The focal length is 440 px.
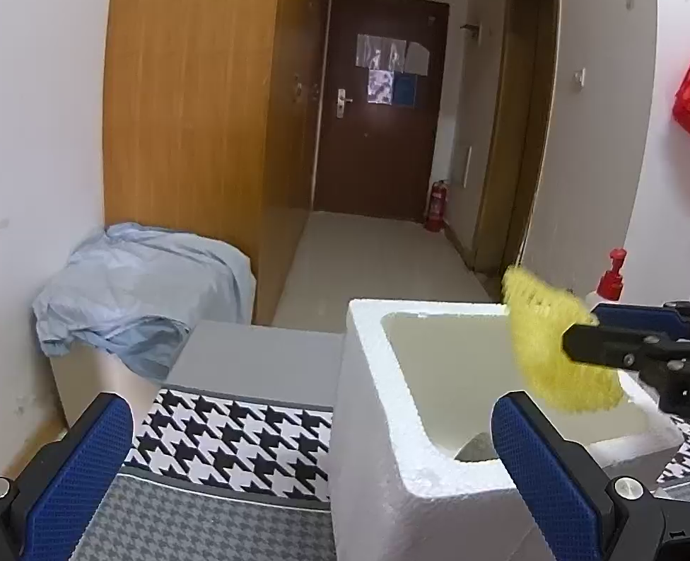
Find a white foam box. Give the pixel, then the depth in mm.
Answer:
[399,455], 173 mm

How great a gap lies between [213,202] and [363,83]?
104.69 inches

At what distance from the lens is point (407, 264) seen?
117.50 inches

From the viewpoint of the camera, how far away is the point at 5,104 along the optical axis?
0.758 meters

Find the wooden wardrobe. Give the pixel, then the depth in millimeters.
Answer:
(202, 59), 1191 millimeters

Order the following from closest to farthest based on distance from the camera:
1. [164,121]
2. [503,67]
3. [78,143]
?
[78,143]
[164,121]
[503,67]

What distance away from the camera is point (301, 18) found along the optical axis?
1721 millimetres

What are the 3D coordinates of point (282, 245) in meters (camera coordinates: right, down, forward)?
(-0.299, -0.169, 2.072)

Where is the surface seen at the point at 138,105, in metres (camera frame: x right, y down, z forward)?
(-0.679, -0.580, 1.243)

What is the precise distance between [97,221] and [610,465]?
5.145 feet

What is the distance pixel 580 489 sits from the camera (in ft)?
0.231

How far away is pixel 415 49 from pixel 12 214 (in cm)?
346.8

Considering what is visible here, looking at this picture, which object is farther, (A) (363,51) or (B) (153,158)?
(A) (363,51)

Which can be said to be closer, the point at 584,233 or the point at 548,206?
the point at 584,233

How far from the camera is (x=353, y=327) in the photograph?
279 millimetres

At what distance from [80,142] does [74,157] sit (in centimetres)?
5.9

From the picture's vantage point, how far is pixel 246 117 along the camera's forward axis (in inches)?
50.16

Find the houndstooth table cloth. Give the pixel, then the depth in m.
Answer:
(230,434), 0.381 m

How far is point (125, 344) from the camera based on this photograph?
98.6 cm

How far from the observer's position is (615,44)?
1278 mm

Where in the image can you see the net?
(548, 342)
